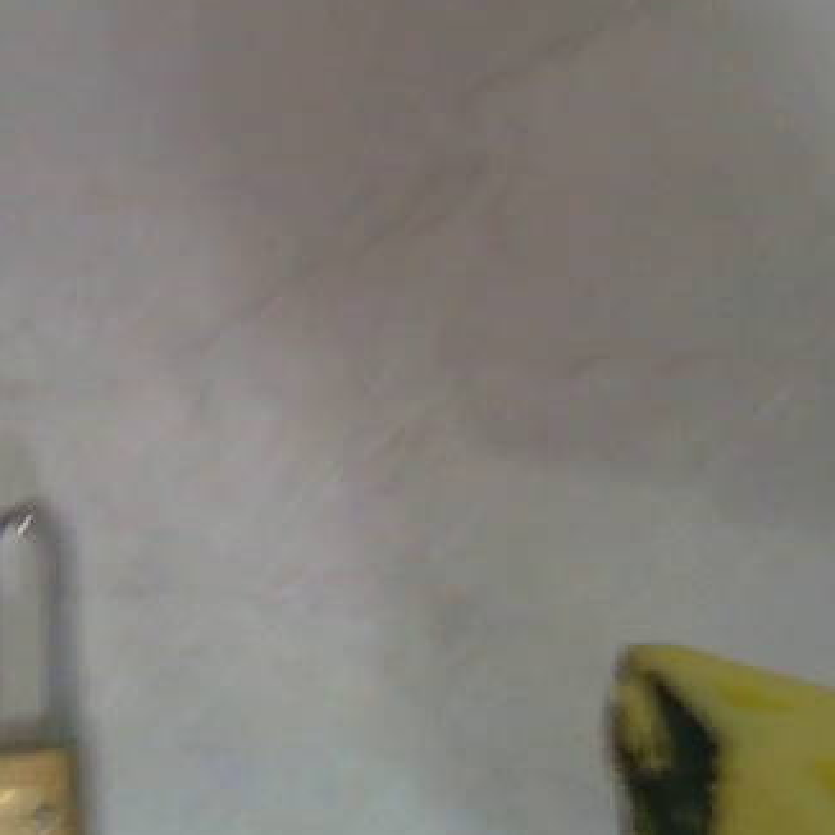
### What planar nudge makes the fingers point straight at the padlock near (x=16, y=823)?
Shift it 5.9 cm left and 12.8 cm down.

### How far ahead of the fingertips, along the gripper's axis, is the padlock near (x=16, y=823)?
It's 8.4 cm.

